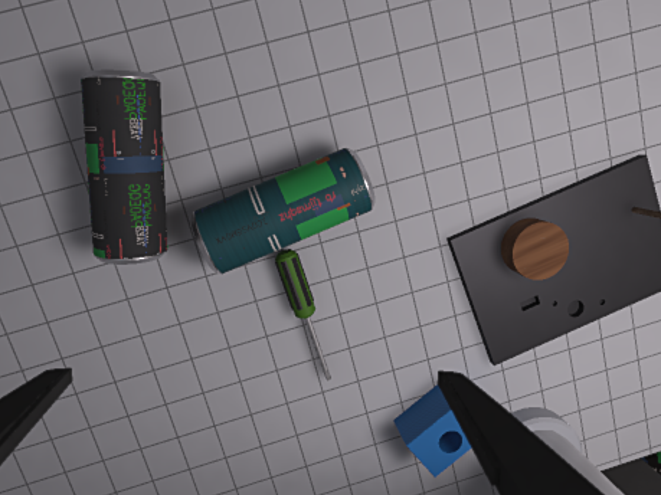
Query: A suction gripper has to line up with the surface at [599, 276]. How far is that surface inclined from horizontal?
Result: ~0°
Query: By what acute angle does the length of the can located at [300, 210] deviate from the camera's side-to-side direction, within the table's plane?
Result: ~22°
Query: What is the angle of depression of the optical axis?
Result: ~74°
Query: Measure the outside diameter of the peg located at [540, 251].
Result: ~5 cm
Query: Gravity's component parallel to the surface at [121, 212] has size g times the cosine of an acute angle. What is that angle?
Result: ~88°
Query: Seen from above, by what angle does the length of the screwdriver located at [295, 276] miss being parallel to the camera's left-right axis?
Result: ~72°
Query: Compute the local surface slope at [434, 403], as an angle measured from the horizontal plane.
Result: ~90°
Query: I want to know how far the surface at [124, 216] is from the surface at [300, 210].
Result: ~12 cm
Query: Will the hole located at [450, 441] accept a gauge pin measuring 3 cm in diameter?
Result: No
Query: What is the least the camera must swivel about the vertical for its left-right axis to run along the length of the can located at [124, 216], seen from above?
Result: ~89°
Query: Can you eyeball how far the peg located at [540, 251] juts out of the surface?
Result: ~2 cm
